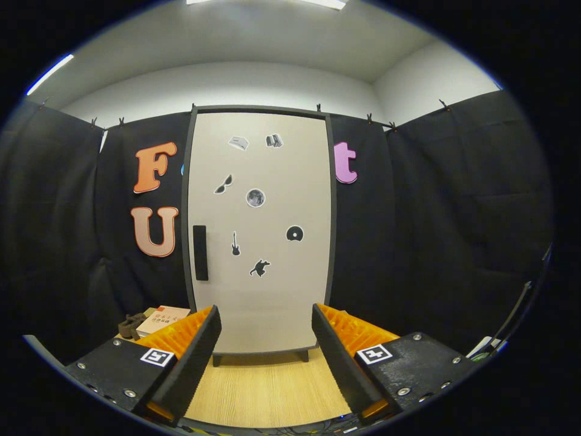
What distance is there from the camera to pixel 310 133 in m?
0.433

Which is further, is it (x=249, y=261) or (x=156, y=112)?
(x=156, y=112)

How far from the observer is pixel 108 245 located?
0.749m

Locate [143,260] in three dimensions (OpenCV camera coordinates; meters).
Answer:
(-0.785, 0.261, 0.834)

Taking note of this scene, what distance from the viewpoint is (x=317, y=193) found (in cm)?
43.2

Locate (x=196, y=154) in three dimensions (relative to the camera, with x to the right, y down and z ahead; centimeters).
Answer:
(-19.7, -16.0, 37.2)

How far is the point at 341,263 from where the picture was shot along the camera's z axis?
105.3cm

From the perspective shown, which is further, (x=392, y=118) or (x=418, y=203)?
(x=392, y=118)

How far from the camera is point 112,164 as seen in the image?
2.556 ft

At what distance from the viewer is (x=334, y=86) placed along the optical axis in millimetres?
1152

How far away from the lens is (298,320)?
0.425m

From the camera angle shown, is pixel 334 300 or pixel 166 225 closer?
pixel 166 225

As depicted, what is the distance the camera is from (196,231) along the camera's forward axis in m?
0.366

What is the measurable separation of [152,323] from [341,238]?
1006 millimetres

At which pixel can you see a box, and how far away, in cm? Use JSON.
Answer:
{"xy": [162, 319], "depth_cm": 54.0}

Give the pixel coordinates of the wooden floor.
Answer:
(265,387)

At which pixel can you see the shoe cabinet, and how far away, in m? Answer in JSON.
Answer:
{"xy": [259, 303], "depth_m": 0.403}

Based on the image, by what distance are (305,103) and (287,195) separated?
1.057 meters

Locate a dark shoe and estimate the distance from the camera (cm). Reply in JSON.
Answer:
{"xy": [132, 325], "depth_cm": 48.1}

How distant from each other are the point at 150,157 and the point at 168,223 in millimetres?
441

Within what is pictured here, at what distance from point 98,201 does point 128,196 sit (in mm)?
224
